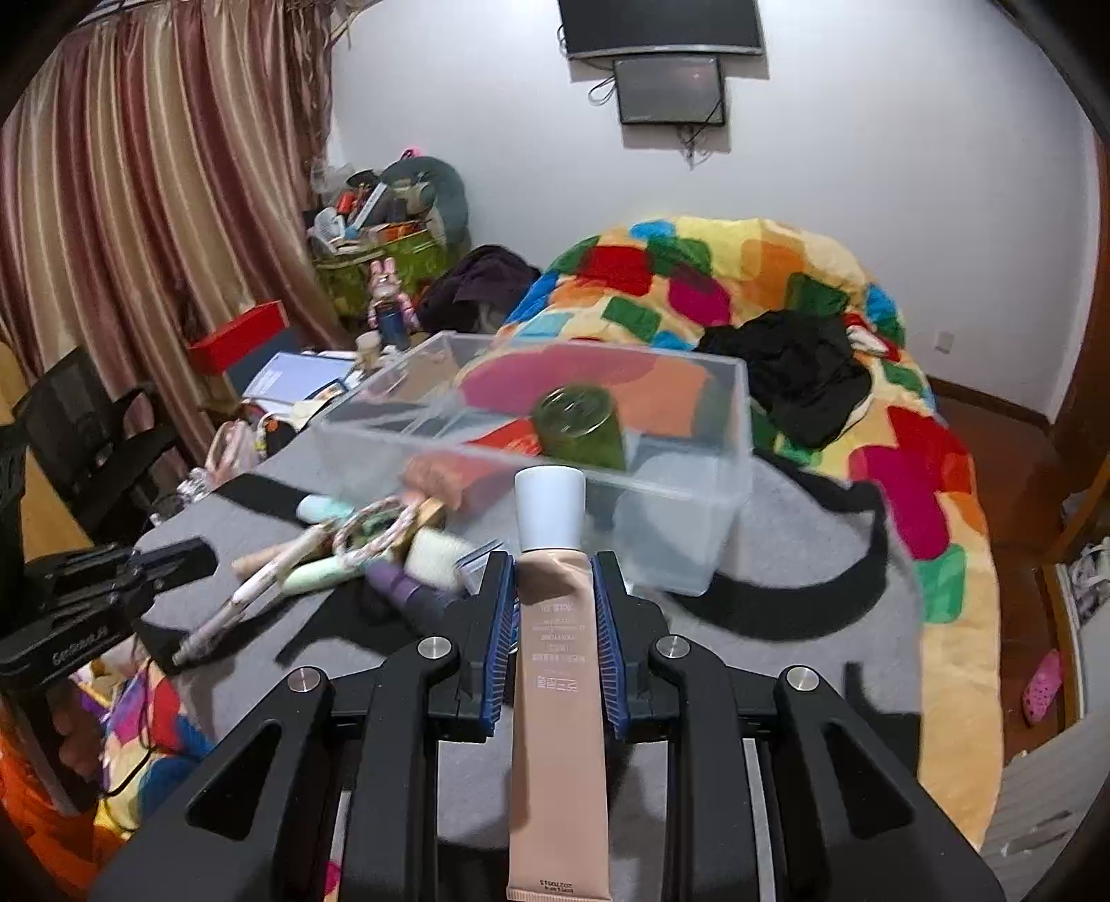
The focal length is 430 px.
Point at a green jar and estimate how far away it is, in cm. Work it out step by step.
Location: (579, 427)
Endpoints: (533, 427), (620, 427)
Apparent span = 620 - 533 = 87 px
True span ≈ 4.0 cm
Distance = focal length · true span / apparent span = 430 · 4.0 / 87 = 19.8 cm
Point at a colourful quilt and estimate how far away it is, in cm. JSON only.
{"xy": [763, 277], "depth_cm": 72.6}
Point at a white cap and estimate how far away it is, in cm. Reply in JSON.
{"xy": [551, 510], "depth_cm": 12.8}
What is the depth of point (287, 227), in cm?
146.3
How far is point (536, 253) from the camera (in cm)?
176.9
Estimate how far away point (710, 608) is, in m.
0.21
